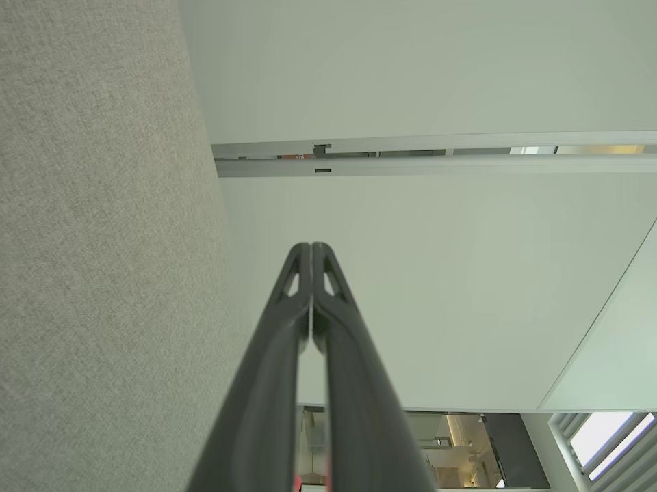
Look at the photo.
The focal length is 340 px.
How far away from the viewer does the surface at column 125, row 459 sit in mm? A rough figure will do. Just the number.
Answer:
207
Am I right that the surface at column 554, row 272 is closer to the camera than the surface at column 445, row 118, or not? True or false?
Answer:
false
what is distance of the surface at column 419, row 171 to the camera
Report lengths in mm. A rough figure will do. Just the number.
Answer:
707
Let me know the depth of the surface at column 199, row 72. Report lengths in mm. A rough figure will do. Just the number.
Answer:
581
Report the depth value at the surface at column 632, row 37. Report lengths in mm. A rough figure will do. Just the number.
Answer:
575
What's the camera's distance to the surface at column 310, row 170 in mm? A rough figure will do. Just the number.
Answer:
700
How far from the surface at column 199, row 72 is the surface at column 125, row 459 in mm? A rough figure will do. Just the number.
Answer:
605
